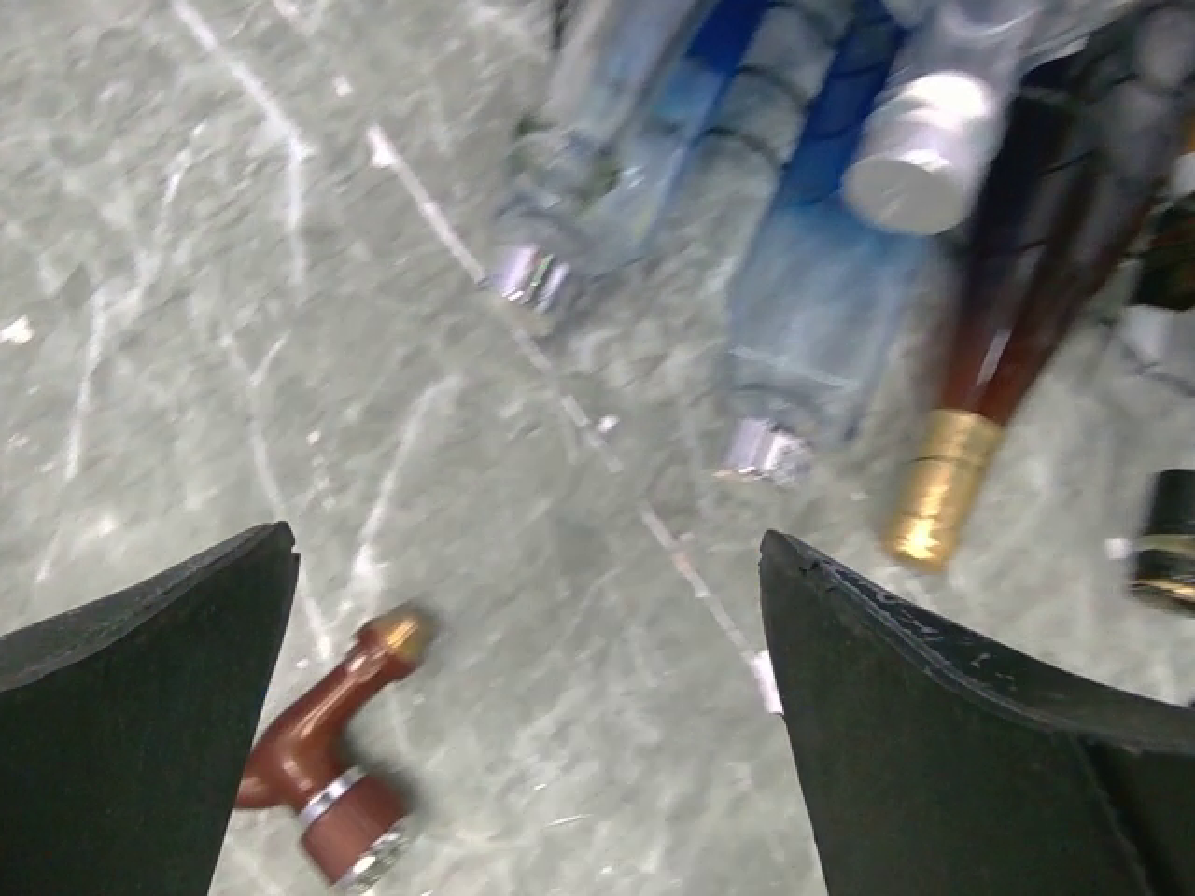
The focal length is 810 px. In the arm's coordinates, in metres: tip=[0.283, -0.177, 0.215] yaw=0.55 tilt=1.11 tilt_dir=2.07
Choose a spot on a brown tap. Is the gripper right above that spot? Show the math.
Brown tap: pixel (299, 775)
Where the gripper would land: (505, 594)
Offset right in the picture ≈ -0.076 m
Offset up in the picture ≈ -0.069 m
Picture right, in the arm's axes = (cos(yaw), sin(yaw)) = (cos(0.55), sin(0.55)) = (0.853, 0.523)
Picture up, in the arm's axes = (-sin(yaw), cos(yaw)) = (-0.523, 0.853)
Move = offset right · picture right + offset up · picture up = -0.076 · (0.853, 0.523) + (-0.069) · (-0.523, 0.853) = (-0.029, -0.099) m
Target = tip + move = (0.283, -0.177) + (-0.029, -0.099) = (0.254, -0.276) m
Length of the move = √((-0.029)² + (-0.099)²) = 0.103 m
Lined up (within 0.02 m)? 0.103 ≥ 0.02, so no
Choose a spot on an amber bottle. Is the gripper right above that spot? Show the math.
Amber bottle: pixel (1085, 159)
Where the gripper would land: (505, 594)
Offset right in the picture ≈ 0.233 m
Offset up in the picture ≈ 0.174 m
Picture right, in the arm's axes = (cos(yaw), sin(yaw)) = (cos(0.55), sin(0.55)) = (0.853, 0.523)
Picture up, in the arm's axes = (-sin(yaw), cos(yaw)) = (-0.523, 0.853)
Move = offset right · picture right + offset up · picture up = 0.233 · (0.853, 0.523) + 0.174 · (-0.523, 0.853) = (0.108, 0.270) m
Target = tip + move = (0.283, -0.177) + (0.108, 0.270) = (0.391, 0.093) m
Length of the move = √(0.108² + 0.270²) = 0.291 m
Lined up (within 0.02 m)? 0.291 ≥ 0.02, so no
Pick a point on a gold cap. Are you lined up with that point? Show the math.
Gold cap: pixel (958, 448)
Where the gripper would land: (505, 594)
Offset right in the picture ≈ 0.179 m
Offset up in the picture ≈ 0.056 m
Picture right, in the arm's axes = (cos(yaw), sin(yaw)) = (cos(0.55), sin(0.55)) = (0.853, 0.523)
Picture up, in the arm's axes = (-sin(yaw), cos(yaw)) = (-0.523, 0.853)
Move = offset right · picture right + offset up · picture up = 0.179 · (0.853, 0.523) + 0.056 · (-0.523, 0.853) = (0.123, 0.141) m
Target = tip + move = (0.283, -0.177) + (0.123, 0.141) = (0.406, -0.036) m
Length of the move = √(0.123² + 0.141²) = 0.187 m
Lined up (within 0.02 m)? 0.187 ≥ 0.02, so no
